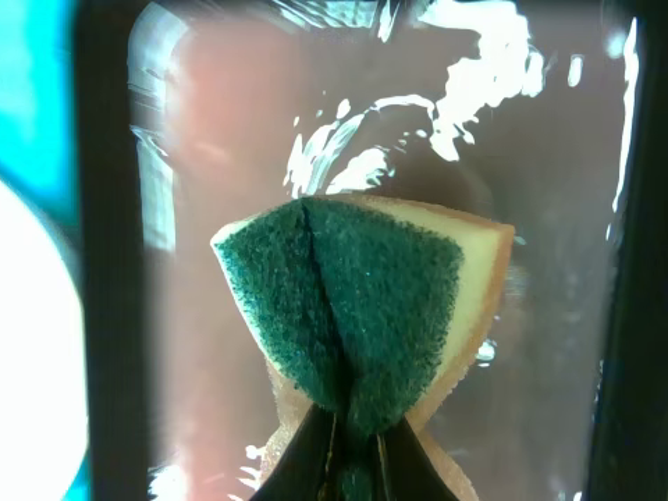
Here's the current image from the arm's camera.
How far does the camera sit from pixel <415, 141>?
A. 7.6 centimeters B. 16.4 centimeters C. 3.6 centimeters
B
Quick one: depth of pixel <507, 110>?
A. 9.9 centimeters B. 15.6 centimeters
B
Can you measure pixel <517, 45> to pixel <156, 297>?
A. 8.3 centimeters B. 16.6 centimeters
B
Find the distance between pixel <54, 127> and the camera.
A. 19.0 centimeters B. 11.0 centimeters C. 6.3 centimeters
A
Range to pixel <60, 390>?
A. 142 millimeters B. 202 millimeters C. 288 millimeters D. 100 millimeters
B
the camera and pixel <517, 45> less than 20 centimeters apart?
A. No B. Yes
B
